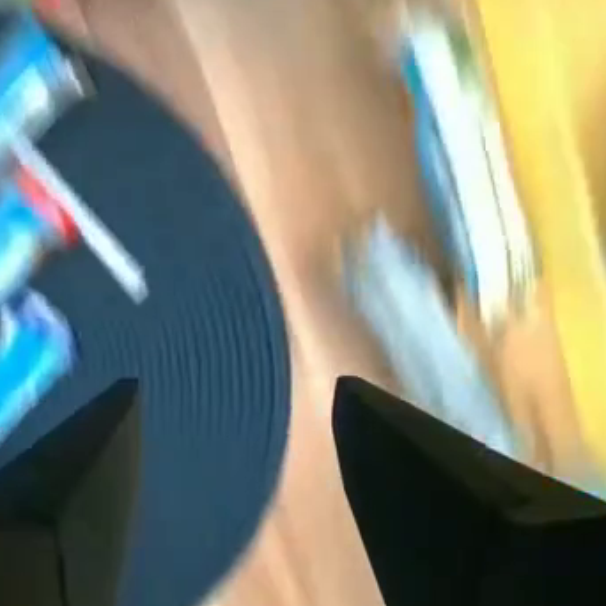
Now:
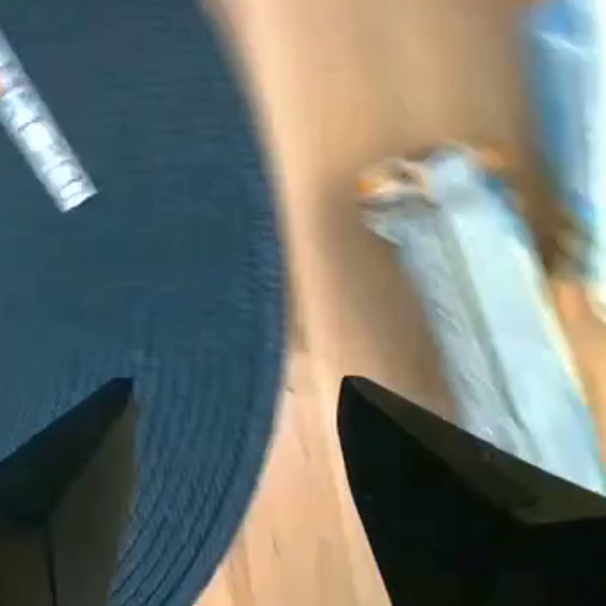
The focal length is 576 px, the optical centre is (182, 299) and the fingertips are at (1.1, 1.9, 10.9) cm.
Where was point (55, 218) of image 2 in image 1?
[130, 306]
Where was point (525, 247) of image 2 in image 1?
[431, 286]
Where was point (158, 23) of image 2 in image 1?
[176, 162]
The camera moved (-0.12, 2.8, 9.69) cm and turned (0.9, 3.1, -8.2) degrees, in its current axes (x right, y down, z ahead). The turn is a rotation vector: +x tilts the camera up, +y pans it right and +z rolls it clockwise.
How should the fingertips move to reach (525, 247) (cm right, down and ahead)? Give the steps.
Same point in image 1: (431, 286)
Lens distortion: small
Without the rotation = (431, 286) rotated by (-0.9, -3.1, 8.2) degrees = (394, 328)
Shift in x = 394 - 525 = -131 px
Pixels from centre = 394 - 182 = 212 px
Depth = (focal length · move right - pixels from centre · move ahead) / shift = (576 · (-0.12) - 212 · 9.69) / (-131) = (-69.12 - 2054.28) / (-131) = -2123.4 / (-131) = 16.2 cm
Right of the camera = (x - centre x) · depth / focal length = (525 - 182) · 16.2 / 576 = 9.6 cm
Down from the camera = (y - centre y) · depth / focal length = (247 - 299) · 16.2 / 576 = -1.5 cm
From the fingertips = (right, down, depth) - fingertips = (9.6, -1.5, 16.2) - (1.1, 1.9, 10.9) = (8.5, -3.4, 5.3) cm
Is that point where the fingertips would close? no
